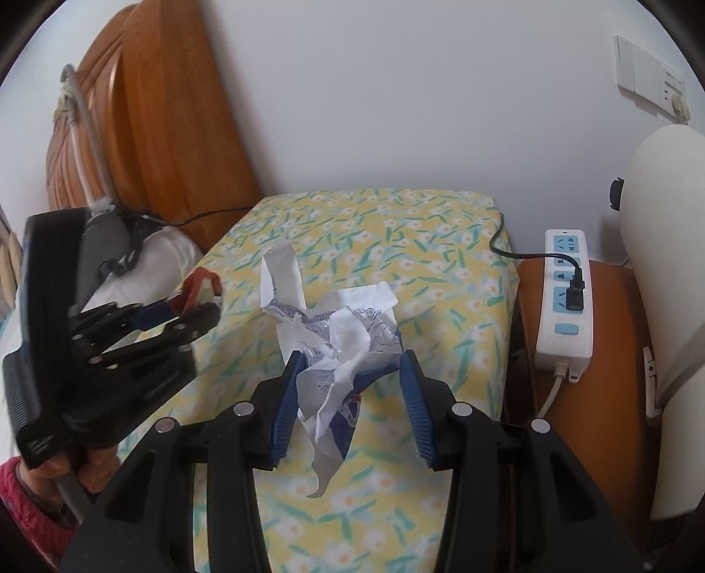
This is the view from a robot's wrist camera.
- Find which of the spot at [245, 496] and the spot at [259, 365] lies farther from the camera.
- the spot at [259, 365]
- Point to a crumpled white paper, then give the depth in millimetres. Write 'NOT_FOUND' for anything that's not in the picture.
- [339, 334], 124 millimetres
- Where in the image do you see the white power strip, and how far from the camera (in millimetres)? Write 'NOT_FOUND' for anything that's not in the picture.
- [565, 295], 209 millimetres
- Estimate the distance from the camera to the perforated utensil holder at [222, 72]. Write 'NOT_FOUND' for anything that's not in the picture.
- NOT_FOUND
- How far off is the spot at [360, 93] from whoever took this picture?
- 319 millimetres
